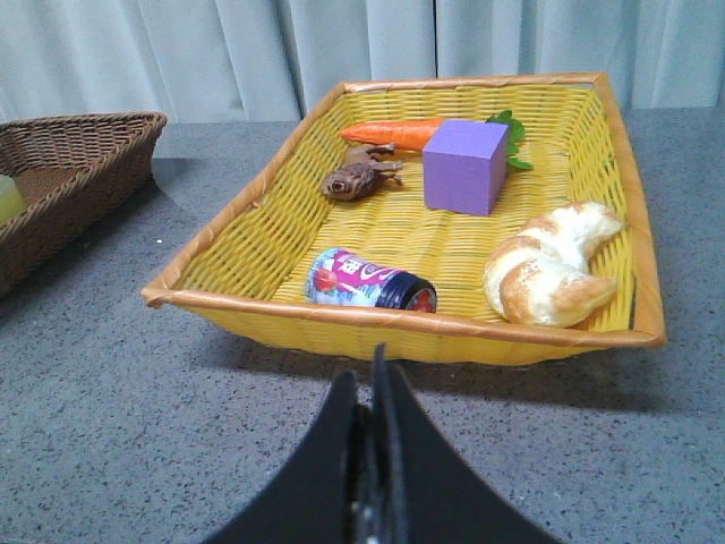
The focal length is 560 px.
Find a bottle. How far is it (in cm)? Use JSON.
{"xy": [368, 282], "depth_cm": 34.7}
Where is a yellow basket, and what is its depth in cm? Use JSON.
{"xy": [397, 323], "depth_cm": 29.6}
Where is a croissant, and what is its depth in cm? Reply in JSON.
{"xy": [549, 266], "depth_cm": 32.8}
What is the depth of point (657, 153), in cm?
58.3
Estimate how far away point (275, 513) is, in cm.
6.7
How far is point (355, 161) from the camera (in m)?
0.545
